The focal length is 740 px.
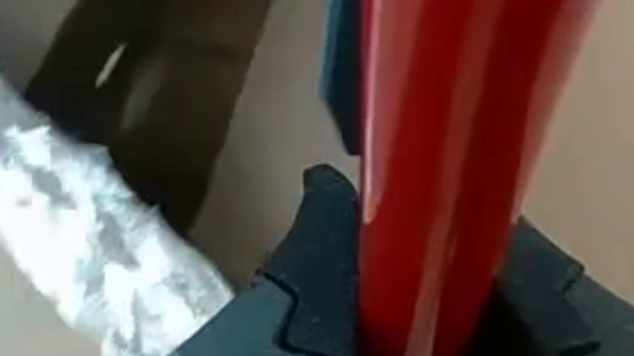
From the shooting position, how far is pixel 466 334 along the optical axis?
0.074 m

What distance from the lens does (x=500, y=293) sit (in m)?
0.071

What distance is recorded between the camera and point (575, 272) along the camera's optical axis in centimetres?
7.5

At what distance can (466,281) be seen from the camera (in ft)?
0.226

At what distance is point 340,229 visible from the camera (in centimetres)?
8.5

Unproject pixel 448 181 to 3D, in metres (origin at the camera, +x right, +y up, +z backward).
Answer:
(0.010, 0.000, -0.059)

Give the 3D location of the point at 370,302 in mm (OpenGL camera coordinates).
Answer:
(5, -11, -69)

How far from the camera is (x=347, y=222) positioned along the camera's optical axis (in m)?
0.087

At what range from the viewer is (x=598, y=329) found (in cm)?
6.4

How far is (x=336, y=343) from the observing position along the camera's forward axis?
63mm

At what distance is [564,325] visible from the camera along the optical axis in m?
0.065
